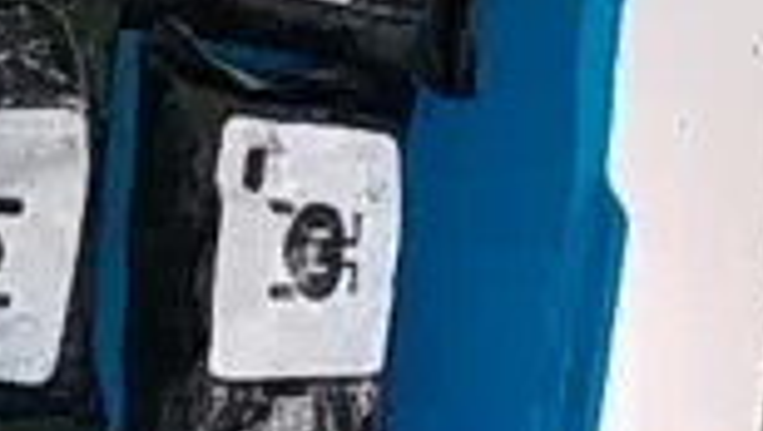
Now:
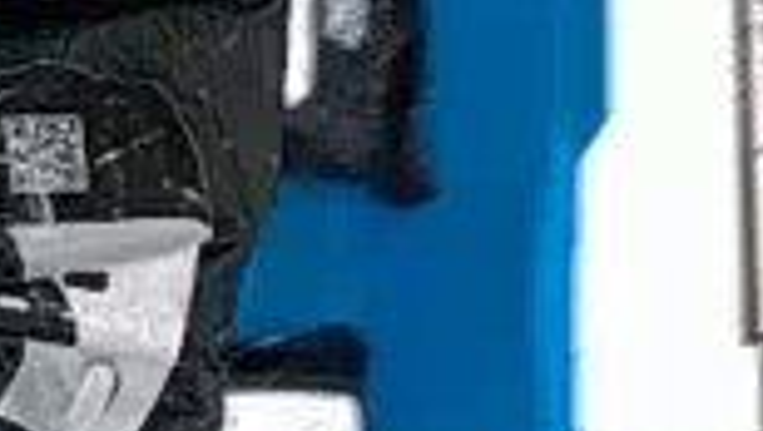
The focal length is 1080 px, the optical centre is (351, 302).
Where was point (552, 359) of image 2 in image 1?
[588, 110]
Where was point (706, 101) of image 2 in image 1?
out of view
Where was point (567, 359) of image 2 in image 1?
[603, 111]
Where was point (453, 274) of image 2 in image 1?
[503, 24]
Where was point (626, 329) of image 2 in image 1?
[681, 92]
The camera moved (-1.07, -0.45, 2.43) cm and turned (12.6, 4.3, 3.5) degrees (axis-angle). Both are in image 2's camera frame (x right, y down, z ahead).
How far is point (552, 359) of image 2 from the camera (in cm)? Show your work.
In image 1: (588, 110)
Lens distortion: small
With the camera's turn undone = (588, 110) rotated by (-12.6, -4.3, -3.5) degrees = (496, 339)
Shift in x = 496 - 552 = -56 px
Pixels from centre = 496 - 351 = 145 px
Depth = (focal length × move right - pixels from centre × move ahead) / shift = (1080 × (-1.07) - 145 × 2.43) / (-56) = (-1155.6 - 352.35) / (-56) = -1507.95 / (-56) = 26.9 cm
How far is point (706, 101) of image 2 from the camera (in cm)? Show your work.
In image 1: out of view, so can't triangulate
Depth ≈ 43.9 cm
